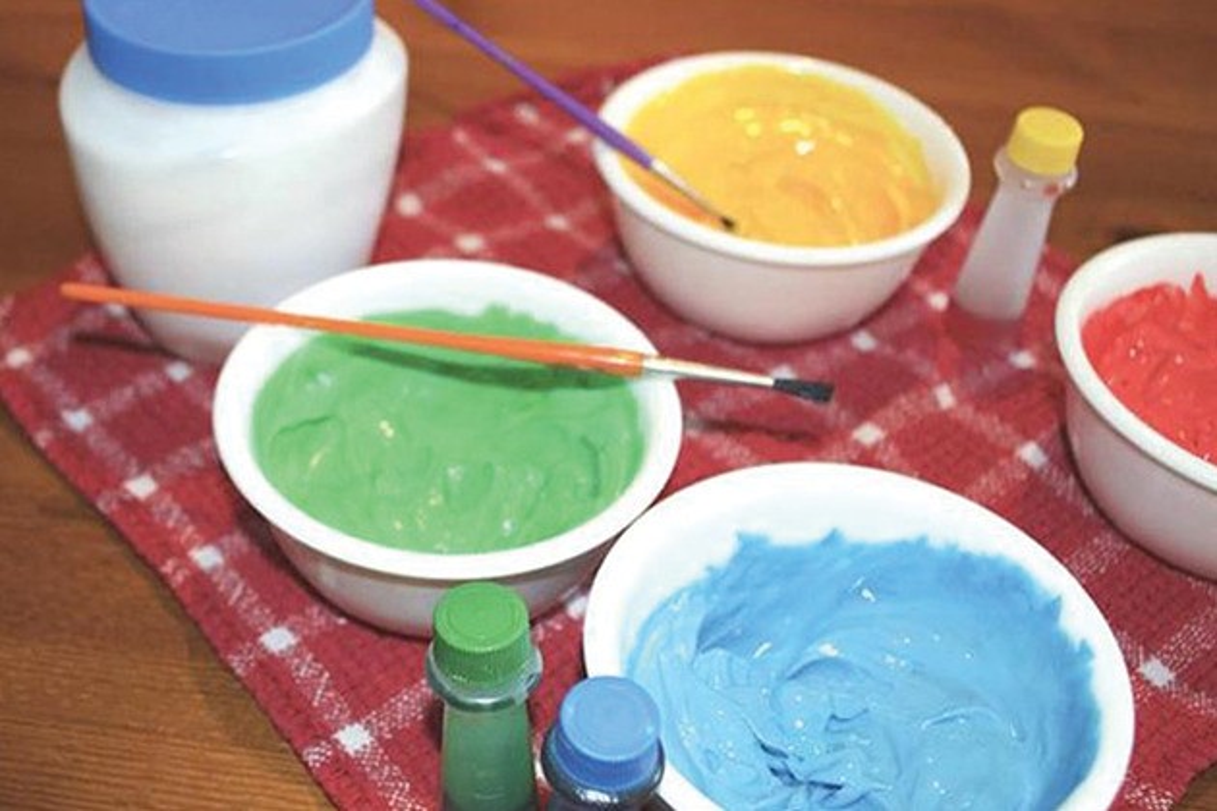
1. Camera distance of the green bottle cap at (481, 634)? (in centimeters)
Approximately 47.6 centimeters.
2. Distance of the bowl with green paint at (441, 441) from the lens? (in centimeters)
59.5 centimeters.
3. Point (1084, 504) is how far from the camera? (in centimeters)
Maybe 61.3 centimeters.
